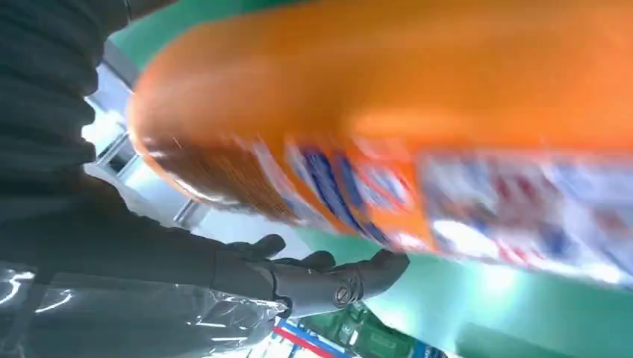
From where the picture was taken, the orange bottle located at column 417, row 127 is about 7.0 cm away.
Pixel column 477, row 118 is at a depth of 6.4 cm.
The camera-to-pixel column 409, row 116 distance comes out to 7.1 cm.
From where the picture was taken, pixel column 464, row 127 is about 6.5 cm away.
